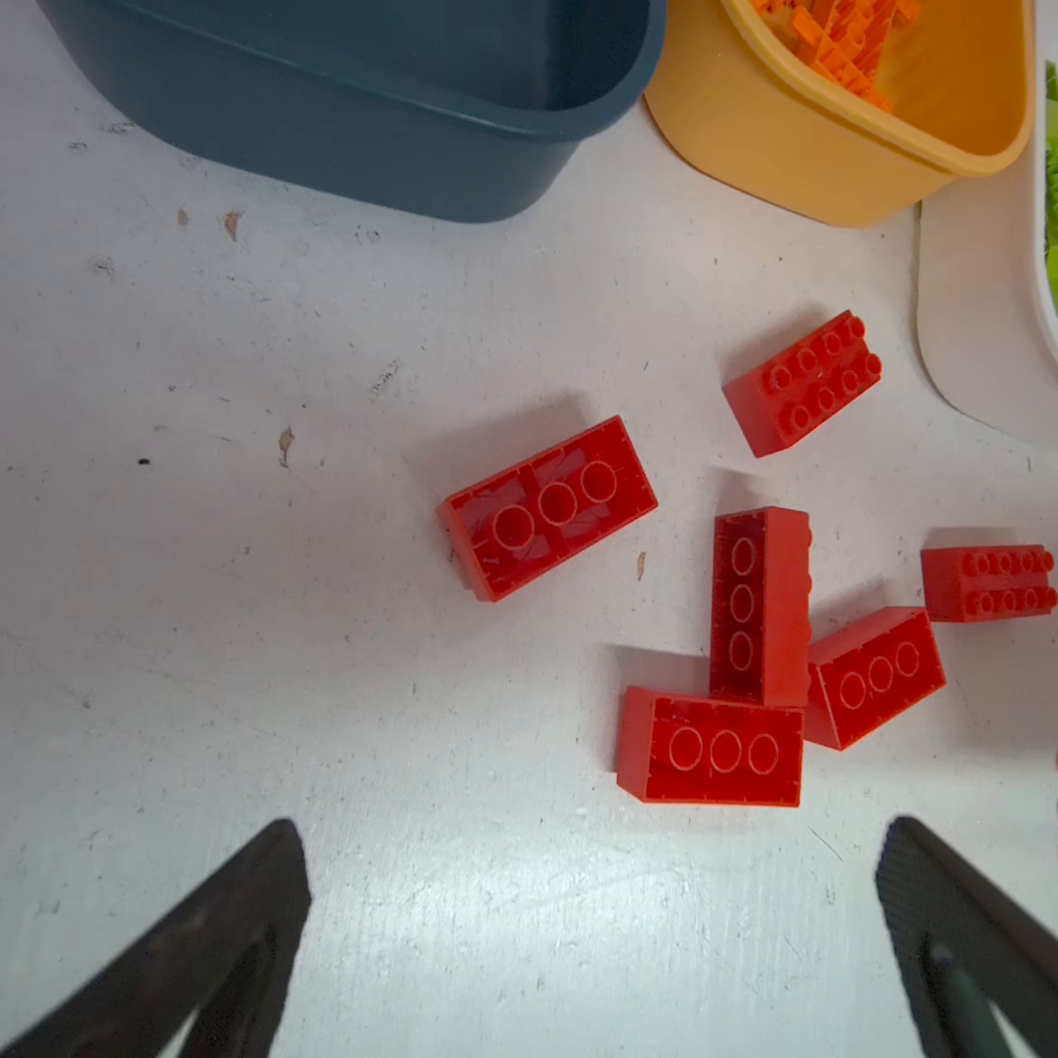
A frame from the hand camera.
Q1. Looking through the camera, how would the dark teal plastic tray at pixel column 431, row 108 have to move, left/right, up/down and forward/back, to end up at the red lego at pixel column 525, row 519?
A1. 1.6 cm right, 8.8 cm down, 4.6 cm forward.

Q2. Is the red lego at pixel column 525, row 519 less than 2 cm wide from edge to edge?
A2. No.

